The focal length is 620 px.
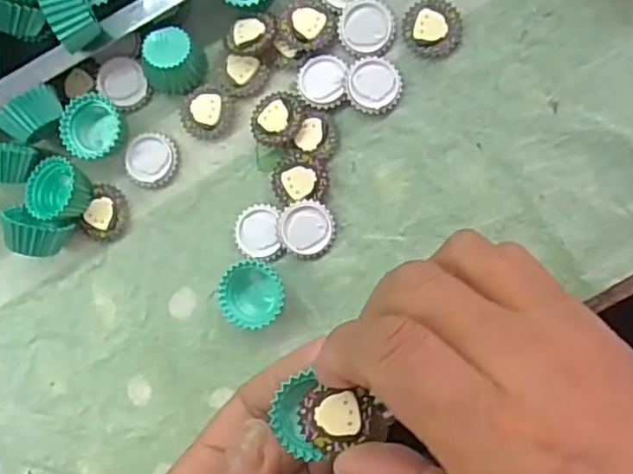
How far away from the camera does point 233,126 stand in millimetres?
316

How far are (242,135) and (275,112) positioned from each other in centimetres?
2.2

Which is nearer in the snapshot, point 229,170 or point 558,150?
point 558,150

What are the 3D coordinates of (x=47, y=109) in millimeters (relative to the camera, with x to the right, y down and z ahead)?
(-136, -65, 318)

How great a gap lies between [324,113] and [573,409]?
191mm

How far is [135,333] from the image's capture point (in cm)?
32.0

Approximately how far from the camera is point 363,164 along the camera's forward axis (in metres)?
0.305

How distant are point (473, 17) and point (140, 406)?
0.255 m

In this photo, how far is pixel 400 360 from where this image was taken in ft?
0.559

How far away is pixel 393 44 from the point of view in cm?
30.4

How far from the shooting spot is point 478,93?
296mm

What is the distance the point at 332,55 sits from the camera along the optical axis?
30.8 centimetres

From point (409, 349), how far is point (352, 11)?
194mm

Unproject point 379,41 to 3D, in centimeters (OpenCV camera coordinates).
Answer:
(3.1, -9.6, 30.2)

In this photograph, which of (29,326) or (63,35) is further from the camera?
(29,326)

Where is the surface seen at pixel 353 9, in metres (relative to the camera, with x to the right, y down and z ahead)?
(0.018, -0.112, 0.302)

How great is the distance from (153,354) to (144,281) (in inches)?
1.47

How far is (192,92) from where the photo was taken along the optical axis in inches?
12.52

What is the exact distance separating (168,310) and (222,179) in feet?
0.237

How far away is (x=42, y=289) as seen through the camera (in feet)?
1.086
